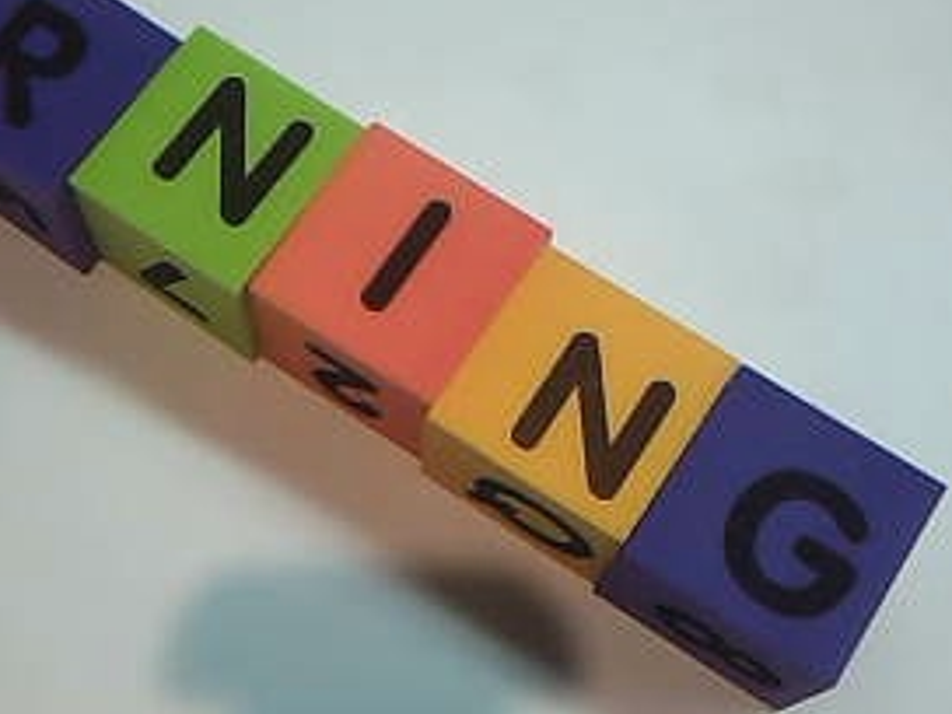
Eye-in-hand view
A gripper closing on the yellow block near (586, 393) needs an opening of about 4.9 cm.
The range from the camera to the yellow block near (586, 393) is 34.9 cm.
